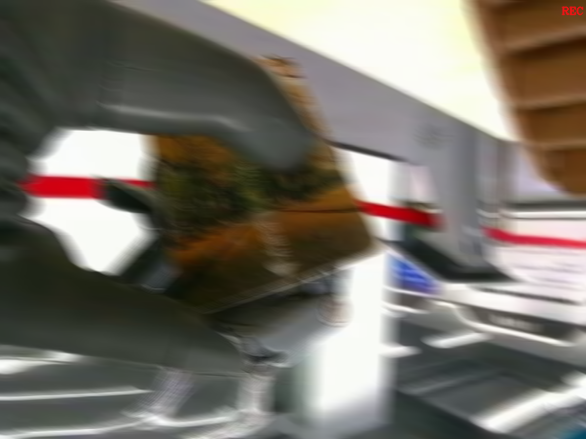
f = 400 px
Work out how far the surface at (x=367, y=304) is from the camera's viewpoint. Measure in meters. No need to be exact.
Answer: 3.9 m
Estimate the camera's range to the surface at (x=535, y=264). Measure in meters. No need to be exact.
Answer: 7.0 m
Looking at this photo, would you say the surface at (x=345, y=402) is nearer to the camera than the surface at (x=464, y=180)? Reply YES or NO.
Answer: NO
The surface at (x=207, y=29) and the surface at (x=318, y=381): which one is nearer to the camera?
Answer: the surface at (x=207, y=29)
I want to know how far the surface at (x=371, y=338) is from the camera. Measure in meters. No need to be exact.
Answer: 3.9 m
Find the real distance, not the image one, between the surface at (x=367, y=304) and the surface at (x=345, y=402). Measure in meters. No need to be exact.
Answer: 0.9 m
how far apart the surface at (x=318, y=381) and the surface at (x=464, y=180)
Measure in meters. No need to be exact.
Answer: 2.6 m
